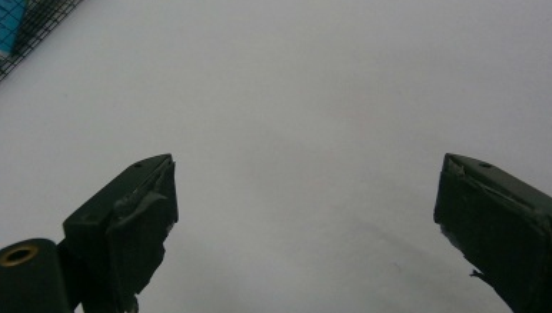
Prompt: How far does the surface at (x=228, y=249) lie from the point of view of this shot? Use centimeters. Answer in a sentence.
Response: In camera coordinates, the surface at (x=228, y=249) has a depth of 17.2cm.

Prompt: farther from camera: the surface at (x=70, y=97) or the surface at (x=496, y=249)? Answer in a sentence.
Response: Measured from the camera, the farther of the surface at (x=70, y=97) and the surface at (x=496, y=249) is the surface at (x=70, y=97).

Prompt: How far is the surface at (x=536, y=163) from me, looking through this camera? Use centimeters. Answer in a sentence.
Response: In camera coordinates, the surface at (x=536, y=163) has a depth of 14.2cm.

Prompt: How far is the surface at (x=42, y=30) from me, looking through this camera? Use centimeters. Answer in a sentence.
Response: The camera's distance to the surface at (x=42, y=30) comes out to 34.1cm.

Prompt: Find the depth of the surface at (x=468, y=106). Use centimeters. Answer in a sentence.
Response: The distance between the lens and the surface at (x=468, y=106) is 16.4cm.

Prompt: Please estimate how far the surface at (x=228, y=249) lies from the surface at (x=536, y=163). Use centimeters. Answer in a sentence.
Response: The distance of the surface at (x=228, y=249) from the surface at (x=536, y=163) is about 15.7cm.

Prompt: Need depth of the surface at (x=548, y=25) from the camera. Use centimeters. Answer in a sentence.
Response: The distance from the camera to the surface at (x=548, y=25) is 16.9cm.

